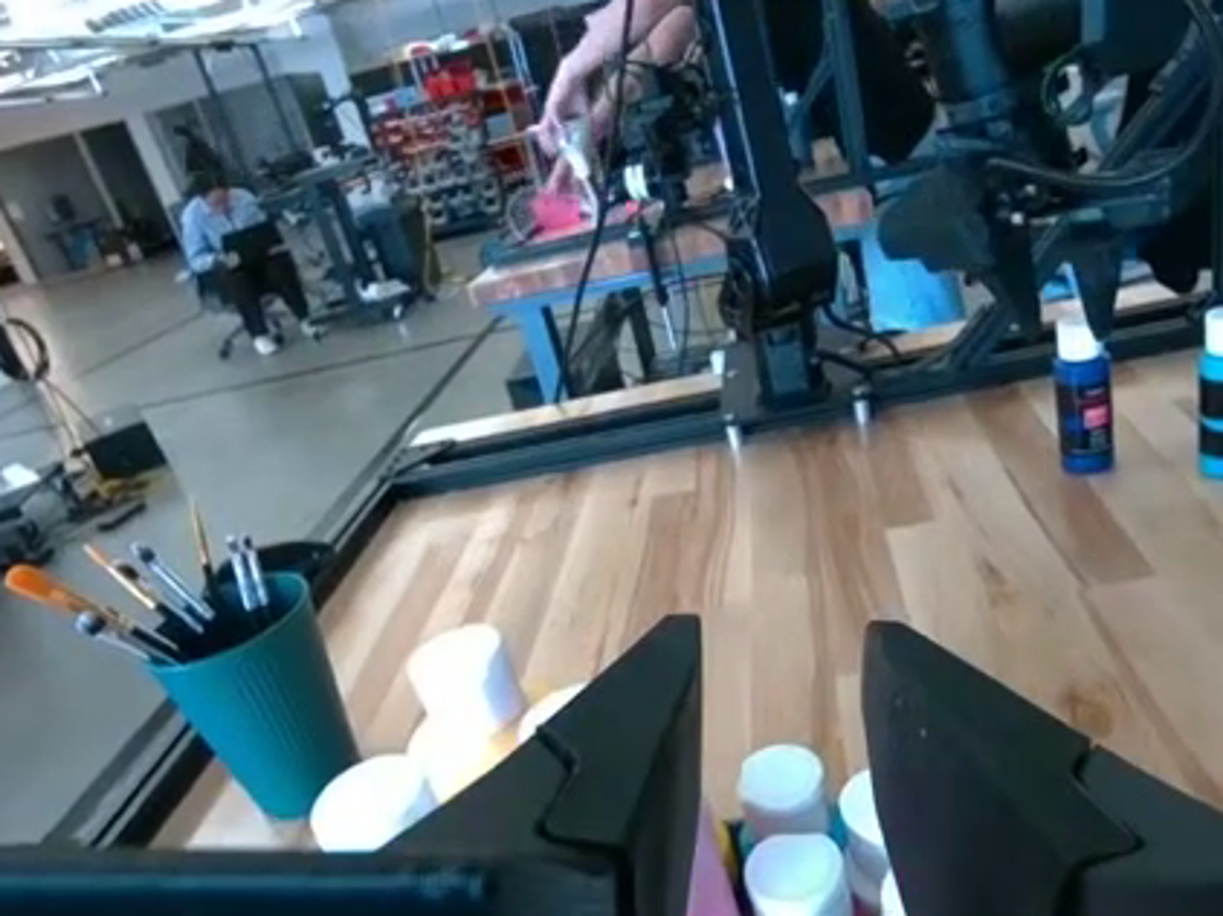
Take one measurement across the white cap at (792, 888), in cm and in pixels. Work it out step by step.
True size ≈ 2.5 cm
Endpoints: (753, 902), (843, 872)
Size in pixels = √((843 − 753)² + (902 − 872)²) = 95 px
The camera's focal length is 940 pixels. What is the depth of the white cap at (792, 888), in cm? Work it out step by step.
Depth = focal length × true size / size in pixels = 940 × 2.5 / 95 = 24.7 cm
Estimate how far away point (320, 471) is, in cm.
331.0
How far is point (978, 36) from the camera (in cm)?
46.6
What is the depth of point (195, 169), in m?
4.59
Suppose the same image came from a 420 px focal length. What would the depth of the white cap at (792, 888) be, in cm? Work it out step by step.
Depth = focal length × true size / size in pixels = 420 × 2.5 / 95 = 11.1 cm
